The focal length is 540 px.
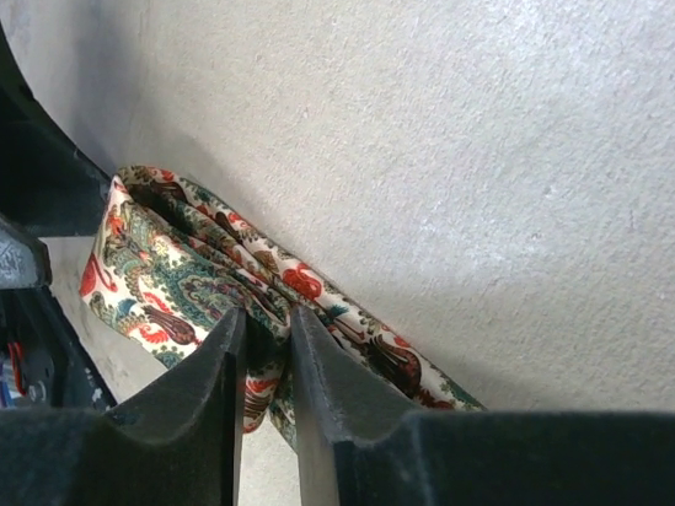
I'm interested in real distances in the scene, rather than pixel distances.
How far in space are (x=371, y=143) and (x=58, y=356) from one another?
0.263 m

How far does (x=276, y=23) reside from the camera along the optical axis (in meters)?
0.150

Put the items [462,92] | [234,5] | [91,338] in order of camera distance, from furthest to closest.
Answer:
[91,338]
[234,5]
[462,92]

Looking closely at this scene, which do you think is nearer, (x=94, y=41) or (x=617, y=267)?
(x=617, y=267)

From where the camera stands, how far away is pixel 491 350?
0.382 ft

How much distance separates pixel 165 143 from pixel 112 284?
0.064m

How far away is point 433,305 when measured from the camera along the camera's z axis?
12.5cm

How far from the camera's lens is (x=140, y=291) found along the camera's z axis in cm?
15.8

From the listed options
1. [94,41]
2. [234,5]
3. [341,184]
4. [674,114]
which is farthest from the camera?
[94,41]

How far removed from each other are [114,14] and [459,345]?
19.6cm

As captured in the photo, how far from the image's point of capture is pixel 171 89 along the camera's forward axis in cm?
19.2

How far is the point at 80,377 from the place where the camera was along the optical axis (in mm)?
295

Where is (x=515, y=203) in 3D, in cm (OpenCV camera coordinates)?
(3.4, -1.0, 10.9)

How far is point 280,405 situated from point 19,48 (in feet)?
0.975

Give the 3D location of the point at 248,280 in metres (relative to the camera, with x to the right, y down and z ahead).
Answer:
(-0.025, 0.008, 0.151)

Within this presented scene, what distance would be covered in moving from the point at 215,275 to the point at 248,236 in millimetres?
20

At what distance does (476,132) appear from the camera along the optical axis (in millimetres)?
113

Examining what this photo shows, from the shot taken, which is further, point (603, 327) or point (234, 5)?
point (234, 5)

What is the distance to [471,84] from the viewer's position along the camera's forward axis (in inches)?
4.43

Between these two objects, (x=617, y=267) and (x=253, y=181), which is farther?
(x=253, y=181)

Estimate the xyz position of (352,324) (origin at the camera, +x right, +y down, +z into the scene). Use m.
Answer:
(0.003, 0.018, 0.136)

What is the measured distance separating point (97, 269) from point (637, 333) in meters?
0.146

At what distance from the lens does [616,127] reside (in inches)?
3.77
